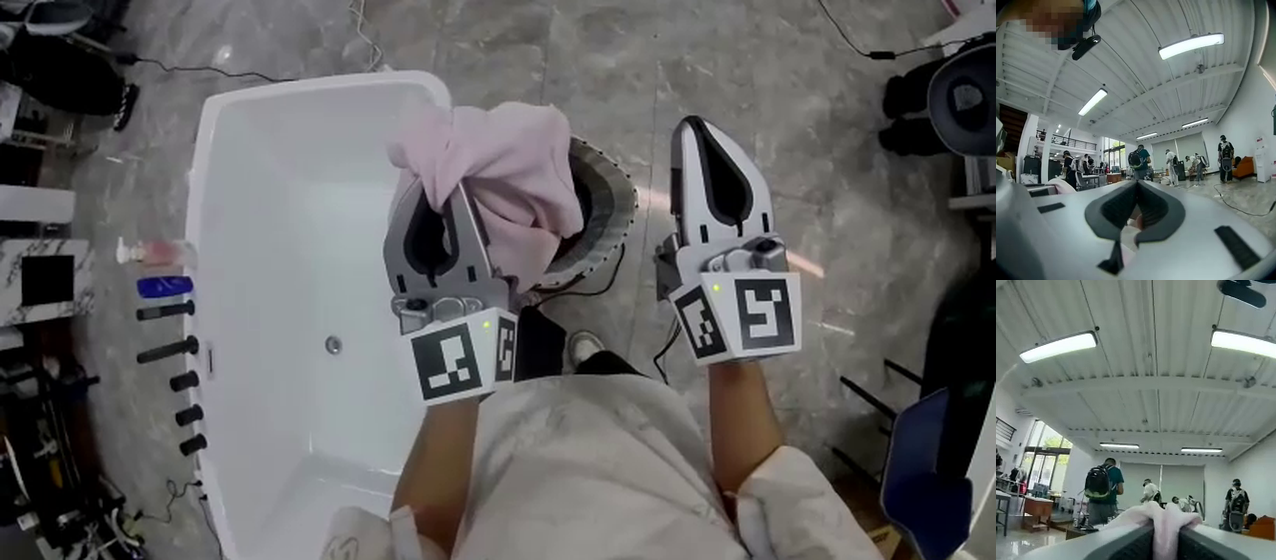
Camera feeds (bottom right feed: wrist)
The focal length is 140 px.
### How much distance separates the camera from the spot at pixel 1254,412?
Roughly 254.3 centimeters from the viewpoint.

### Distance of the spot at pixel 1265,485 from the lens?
It's roughly 254.1 centimeters from the lens.

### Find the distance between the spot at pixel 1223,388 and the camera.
The depth is 202.4 centimeters.

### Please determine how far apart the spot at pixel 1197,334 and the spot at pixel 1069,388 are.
Around 219.5 centimeters, point to point.

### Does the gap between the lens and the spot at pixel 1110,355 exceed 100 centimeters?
yes

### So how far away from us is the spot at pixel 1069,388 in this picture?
Its depth is about 258.9 centimeters.

